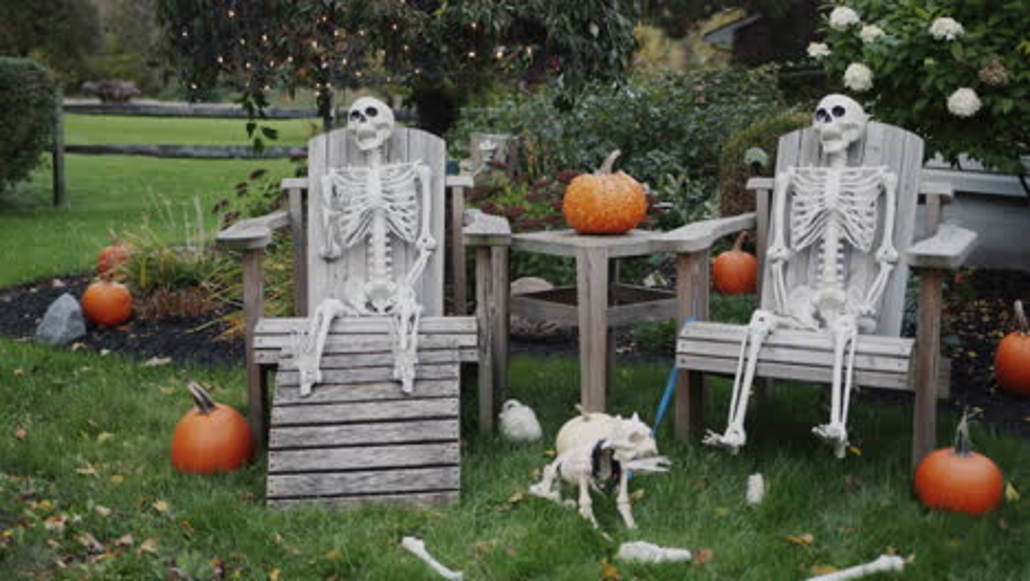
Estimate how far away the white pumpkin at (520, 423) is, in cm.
408.6
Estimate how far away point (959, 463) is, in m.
3.37
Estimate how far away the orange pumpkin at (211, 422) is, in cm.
383.8
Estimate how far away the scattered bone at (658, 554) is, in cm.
306.8
